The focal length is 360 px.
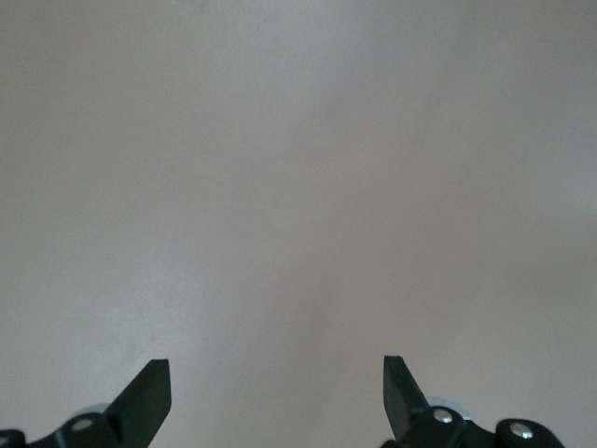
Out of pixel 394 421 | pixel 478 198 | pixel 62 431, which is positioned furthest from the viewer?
pixel 478 198

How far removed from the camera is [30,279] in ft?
1.165

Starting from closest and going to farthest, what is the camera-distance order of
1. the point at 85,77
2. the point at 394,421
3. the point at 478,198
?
the point at 394,421 < the point at 85,77 < the point at 478,198

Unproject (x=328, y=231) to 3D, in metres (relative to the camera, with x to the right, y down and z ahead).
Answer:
(0.028, 0.003, 0.367)

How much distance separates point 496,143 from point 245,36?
267 mm

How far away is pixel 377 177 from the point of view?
0.361 meters

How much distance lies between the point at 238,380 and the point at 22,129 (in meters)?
0.323

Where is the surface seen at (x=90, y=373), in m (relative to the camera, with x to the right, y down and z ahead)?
(-0.221, 0.152, 0.375)

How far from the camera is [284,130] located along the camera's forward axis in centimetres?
34.6

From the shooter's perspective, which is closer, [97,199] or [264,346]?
[97,199]

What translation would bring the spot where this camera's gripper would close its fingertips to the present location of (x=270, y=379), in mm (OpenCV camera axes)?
(-24, 102, 227)

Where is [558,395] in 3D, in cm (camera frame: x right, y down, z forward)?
(30.5, 19.9, 42.6)

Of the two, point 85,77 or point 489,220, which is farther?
point 489,220

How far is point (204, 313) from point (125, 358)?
0.317 feet

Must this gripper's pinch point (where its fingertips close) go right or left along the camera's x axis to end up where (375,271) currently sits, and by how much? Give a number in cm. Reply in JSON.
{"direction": "right", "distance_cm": 8.8}

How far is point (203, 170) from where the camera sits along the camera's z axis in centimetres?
34.8

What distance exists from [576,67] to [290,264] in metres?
0.344

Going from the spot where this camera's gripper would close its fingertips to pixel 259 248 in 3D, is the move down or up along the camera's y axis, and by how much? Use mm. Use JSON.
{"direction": "up", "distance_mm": 41}

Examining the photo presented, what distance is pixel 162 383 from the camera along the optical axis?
14.4 cm

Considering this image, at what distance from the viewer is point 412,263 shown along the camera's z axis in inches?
15.08

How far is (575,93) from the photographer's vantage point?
36.0 centimetres

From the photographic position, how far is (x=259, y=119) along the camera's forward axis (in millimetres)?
343

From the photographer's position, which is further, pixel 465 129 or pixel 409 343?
pixel 409 343

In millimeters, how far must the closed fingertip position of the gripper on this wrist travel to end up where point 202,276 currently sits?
221

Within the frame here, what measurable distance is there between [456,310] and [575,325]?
151 mm

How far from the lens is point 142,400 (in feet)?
0.409

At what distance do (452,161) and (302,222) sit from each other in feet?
0.538
